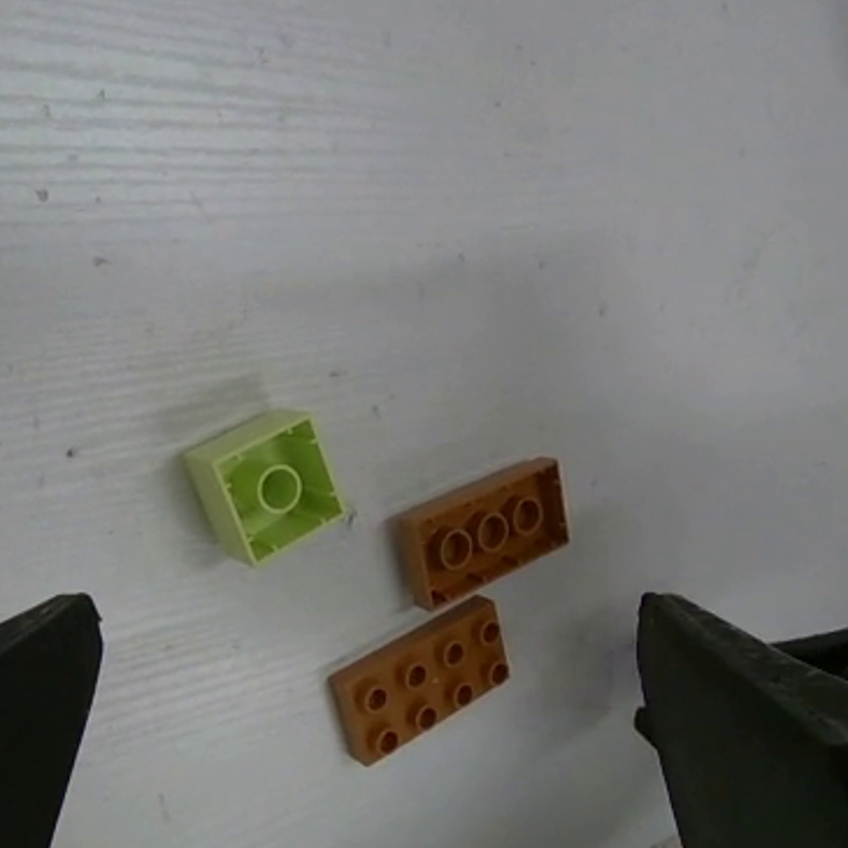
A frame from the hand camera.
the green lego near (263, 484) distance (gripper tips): 0.106 m
